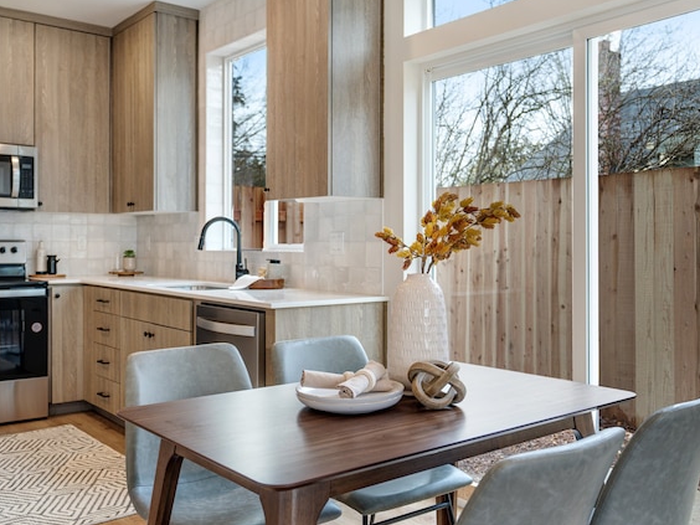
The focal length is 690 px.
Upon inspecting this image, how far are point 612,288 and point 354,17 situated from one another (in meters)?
1.78

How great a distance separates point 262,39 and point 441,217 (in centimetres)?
310

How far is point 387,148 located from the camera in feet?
11.3

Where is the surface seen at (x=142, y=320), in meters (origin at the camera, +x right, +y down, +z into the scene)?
(-1.22, 0.34, 4.11)

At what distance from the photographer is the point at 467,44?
3.05 meters

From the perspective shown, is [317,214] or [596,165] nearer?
[596,165]

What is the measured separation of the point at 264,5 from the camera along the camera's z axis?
4.23 m

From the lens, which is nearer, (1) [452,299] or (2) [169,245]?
(1) [452,299]

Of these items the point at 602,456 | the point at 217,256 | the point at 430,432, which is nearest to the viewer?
the point at 602,456

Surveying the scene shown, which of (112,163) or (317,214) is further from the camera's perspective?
(112,163)

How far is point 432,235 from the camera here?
1766 millimetres

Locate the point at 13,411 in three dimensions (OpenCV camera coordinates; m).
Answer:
(-2.18, 0.96, 4.55)

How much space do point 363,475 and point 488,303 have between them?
192 centimetres

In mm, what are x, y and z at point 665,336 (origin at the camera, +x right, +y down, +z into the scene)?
(1113, 262, 2424)

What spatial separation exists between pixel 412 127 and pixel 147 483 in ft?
7.01

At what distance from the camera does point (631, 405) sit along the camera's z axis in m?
2.56

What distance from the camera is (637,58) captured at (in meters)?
2.51

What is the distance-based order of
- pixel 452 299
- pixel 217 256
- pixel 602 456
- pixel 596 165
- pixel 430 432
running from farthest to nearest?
pixel 217 256 > pixel 452 299 > pixel 596 165 > pixel 430 432 > pixel 602 456

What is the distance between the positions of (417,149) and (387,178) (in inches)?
8.0

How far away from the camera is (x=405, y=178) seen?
133 inches

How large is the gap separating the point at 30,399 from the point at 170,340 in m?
1.47

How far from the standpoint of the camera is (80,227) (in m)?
5.45

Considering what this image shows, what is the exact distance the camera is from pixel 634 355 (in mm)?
2542
